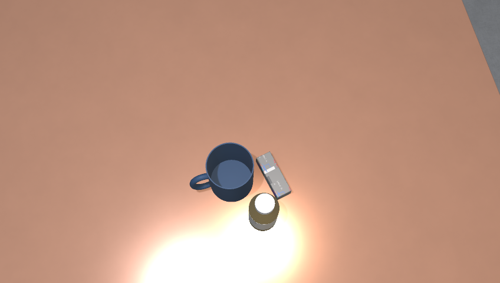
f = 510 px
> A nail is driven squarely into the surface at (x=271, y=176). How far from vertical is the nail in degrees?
0
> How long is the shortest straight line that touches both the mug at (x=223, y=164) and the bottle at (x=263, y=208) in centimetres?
2
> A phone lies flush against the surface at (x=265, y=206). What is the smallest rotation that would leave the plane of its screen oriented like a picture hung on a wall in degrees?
90
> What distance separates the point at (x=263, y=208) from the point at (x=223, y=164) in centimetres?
16
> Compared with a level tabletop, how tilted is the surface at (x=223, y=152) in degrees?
90
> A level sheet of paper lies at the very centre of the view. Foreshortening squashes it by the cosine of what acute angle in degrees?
18
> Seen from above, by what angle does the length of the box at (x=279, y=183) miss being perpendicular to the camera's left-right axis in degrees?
28
